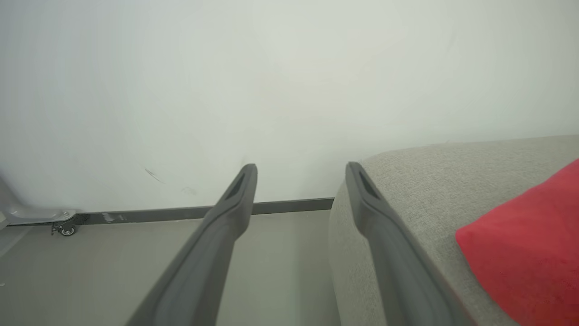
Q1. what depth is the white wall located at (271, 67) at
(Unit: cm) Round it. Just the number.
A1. 54

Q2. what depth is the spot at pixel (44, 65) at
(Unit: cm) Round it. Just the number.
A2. 51

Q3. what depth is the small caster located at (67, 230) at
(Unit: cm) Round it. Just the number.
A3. 75

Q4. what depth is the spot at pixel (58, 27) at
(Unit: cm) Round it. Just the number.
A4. 47

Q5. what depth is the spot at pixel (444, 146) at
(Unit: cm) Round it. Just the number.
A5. 38

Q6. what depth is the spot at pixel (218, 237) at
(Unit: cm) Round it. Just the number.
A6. 8

